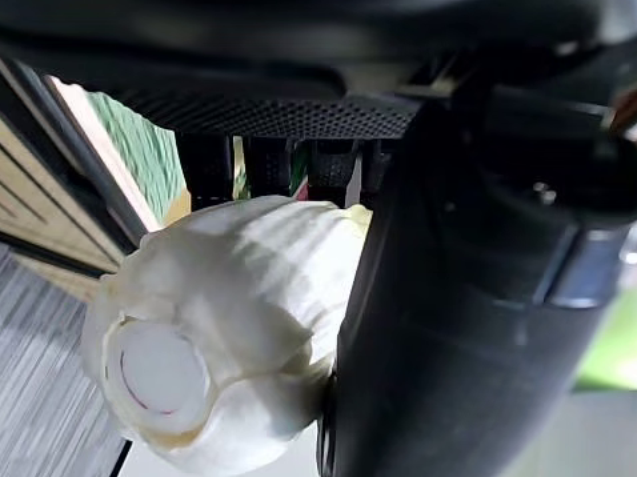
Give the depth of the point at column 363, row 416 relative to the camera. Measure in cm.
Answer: 6.4 cm.
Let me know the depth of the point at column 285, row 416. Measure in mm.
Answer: 83 mm.
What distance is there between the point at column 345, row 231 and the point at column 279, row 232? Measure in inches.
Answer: 0.7 in.
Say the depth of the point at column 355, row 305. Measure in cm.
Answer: 6.3 cm.
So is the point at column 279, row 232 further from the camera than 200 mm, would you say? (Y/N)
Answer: N.
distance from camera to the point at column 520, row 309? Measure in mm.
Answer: 45 mm.
